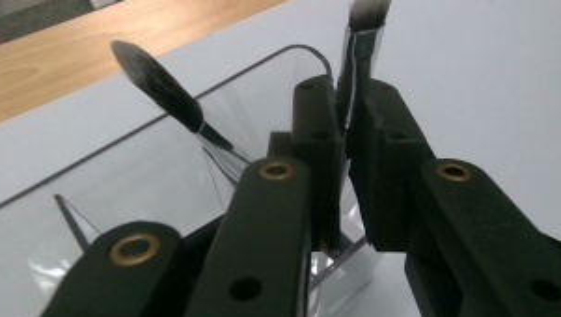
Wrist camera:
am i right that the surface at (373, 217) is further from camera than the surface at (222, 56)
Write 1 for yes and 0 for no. 0
